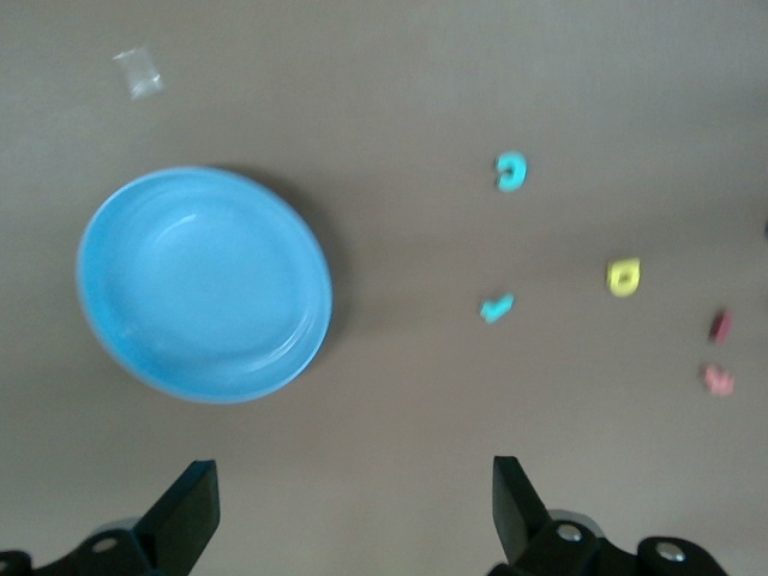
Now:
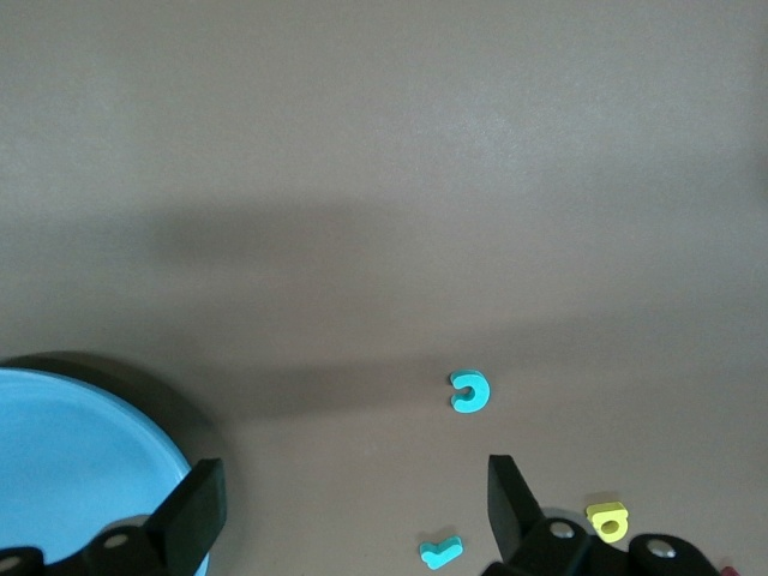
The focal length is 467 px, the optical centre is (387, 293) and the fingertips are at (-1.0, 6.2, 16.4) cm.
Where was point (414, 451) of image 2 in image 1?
[470, 226]
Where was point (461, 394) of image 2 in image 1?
[503, 174]
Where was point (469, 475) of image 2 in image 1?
[514, 243]
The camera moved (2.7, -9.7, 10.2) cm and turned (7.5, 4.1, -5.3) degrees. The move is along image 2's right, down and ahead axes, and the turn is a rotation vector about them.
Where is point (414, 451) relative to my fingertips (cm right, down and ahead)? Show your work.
Same point in image 1: (470, 226)
Lens distortion: small
Without the rotation = (470, 226) rotated by (-7.5, -4.1, 5.3) degrees = (438, 294)
Disparity in y = 294 - 451 = -157 px
Pixels from centre = 294 - 293 = 1 px
Depth = (focal length * move down - pixels from centre * move ahead) / disparity = (467 * (-9.7) - 1 * 10.2) / (-157) = (-4529.9 - 10.2) / (-157) = -4540.1 / (-157) = 28.9 cm
Right of the camera = (x - centre x) * depth / focal length = (414 - 387) * 28.9 / 467 = 1.7 cm
Down from the camera = (y - centre y) * depth / focal length = (451 - 293) * 28.9 / 467 = 9.8 cm
Offset = (right, down, depth) - fingertips = (1.7, 9.8, 28.9) - (-1.0, 6.2, 16.4) = (2.7, 3.6, 12.5) cm
If I closed now, would that point be between the fingertips? no
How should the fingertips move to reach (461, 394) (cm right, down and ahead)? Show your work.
Same point in image 1: (503, 174)
Lens distortion: small
Without the rotation = (503, 174) rotated by (-7.5, -4.1, 5.3) degrees = (473, 248)
Disparity in y = 248 - 394 = -146 px
Pixels from centre = 248 - 293 = -45 px
Depth = (focal length * move down - pixels from centre * move ahead) / disparity = (467 * (-9.7) - (-45) * 10.2) / (-146) = (-4529.9 - (-459)) / (-146) = -4070.9 / (-146) = 27.9 cm
Right of the camera = (x - centre x) * depth / focal length = (461 - 387) * 27.9 / 467 = 4.4 cm
Down from the camera = (y - centre y) * depth / focal length = (394 - 293) * 27.9 / 467 = 6.0 cm
Offset = (right, down, depth) - fingertips = (4.4, 6.0, 27.9) - (-1.0, 6.2, 16.4) = (5.4, -0.2, 11.5) cm
If I closed now, would that point be between the fingertips? no
